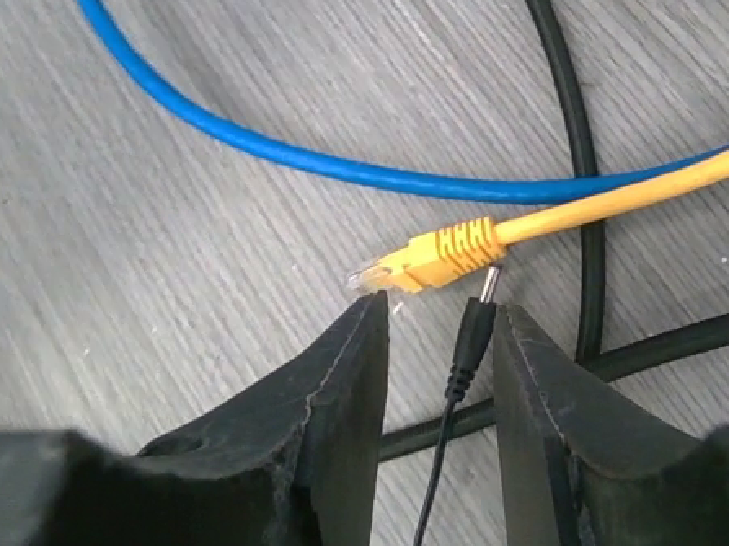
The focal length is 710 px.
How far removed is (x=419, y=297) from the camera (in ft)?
0.63

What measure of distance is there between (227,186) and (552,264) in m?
0.10

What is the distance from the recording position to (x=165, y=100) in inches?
7.68

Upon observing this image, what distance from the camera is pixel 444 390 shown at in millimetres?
190

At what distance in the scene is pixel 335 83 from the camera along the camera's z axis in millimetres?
203

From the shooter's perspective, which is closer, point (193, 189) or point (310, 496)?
point (310, 496)

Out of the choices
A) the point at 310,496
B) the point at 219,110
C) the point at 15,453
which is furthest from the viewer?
the point at 219,110

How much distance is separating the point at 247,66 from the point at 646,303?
134 mm

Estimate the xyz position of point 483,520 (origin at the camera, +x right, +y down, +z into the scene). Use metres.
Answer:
(0.032, 0.065, 0.186)

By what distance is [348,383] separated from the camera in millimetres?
99

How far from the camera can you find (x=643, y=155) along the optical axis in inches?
6.77

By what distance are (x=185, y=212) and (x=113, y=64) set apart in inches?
2.19

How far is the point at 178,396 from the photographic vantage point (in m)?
0.22

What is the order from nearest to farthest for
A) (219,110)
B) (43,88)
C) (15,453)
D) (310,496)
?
(15,453), (310,496), (219,110), (43,88)

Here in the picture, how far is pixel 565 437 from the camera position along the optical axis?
0.247 feet

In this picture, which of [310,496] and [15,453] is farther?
[310,496]

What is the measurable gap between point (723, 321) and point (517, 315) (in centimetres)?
5.9

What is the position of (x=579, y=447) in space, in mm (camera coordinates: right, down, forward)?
(22, 18, 71)

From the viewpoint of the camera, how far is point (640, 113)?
0.17 metres

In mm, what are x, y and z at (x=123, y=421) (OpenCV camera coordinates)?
(-72, 45, 226)

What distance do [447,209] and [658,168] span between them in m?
0.06

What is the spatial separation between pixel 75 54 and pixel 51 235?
5.9 centimetres

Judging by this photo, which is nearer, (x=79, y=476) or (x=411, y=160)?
(x=79, y=476)
